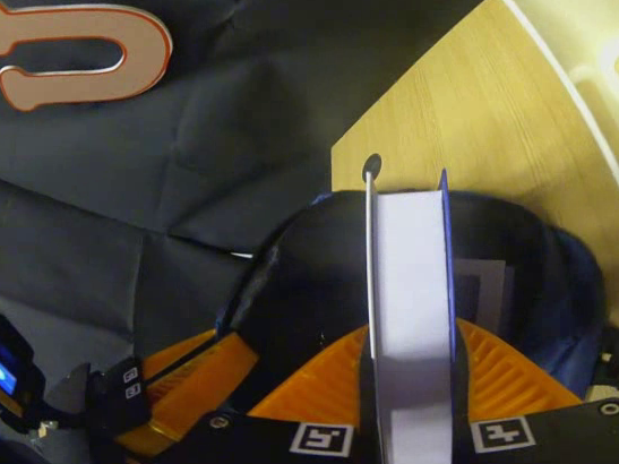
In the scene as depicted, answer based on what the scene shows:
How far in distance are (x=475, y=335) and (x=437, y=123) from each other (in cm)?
41.6

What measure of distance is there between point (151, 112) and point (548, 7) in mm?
598

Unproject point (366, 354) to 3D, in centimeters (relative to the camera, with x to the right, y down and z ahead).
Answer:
(1.8, 5.2, 12.6)

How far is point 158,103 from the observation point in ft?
1.775

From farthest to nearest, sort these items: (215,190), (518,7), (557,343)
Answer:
(215,190) > (557,343) > (518,7)

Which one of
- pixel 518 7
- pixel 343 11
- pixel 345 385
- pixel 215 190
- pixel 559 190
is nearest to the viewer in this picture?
pixel 345 385

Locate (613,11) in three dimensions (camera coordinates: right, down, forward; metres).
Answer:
(0.253, -0.210, 0.172)

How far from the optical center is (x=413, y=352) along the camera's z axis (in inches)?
4.94

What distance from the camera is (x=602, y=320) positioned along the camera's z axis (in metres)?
0.204

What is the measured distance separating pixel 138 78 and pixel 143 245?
0.502m

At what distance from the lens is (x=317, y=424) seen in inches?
3.11

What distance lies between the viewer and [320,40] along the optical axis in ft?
1.491

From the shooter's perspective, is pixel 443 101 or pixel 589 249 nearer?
pixel 589 249

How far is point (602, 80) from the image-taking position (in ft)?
0.720

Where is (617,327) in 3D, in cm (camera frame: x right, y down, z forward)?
(22.7, 10.1, 20.0)

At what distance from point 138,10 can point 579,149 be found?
51.0 cm

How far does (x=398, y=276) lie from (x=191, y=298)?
2.600 ft

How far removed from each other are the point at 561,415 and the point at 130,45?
54.5cm

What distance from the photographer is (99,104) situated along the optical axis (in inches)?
20.27

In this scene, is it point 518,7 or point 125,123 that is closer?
point 518,7

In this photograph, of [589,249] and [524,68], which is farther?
[524,68]

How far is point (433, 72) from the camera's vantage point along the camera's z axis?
477mm

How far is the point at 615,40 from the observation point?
197 mm
